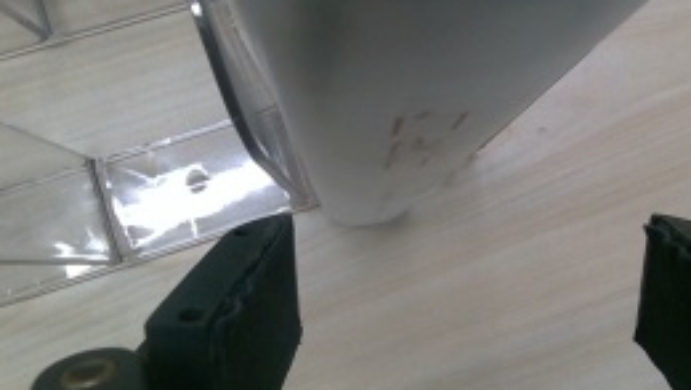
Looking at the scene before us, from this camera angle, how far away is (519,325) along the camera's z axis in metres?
0.24

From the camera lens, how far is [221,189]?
0.25 m

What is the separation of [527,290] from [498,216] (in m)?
0.04

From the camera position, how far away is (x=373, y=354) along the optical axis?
0.808 ft

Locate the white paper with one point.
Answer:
(410,126)

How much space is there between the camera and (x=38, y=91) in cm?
25.9

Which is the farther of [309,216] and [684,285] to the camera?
[309,216]

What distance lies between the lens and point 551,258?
0.811 feet

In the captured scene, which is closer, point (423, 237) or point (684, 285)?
point (684, 285)

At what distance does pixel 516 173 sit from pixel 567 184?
2.4 centimetres

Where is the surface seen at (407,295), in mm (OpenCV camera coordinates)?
(28, 44, 248)

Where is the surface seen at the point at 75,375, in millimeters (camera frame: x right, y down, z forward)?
(-30, 21, 68)

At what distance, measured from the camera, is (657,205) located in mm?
248

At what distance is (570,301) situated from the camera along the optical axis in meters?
0.24

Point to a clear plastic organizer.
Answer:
[11,205]

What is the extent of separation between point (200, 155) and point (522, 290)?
151 millimetres

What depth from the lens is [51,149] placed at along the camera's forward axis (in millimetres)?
257

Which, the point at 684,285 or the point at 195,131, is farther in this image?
the point at 195,131
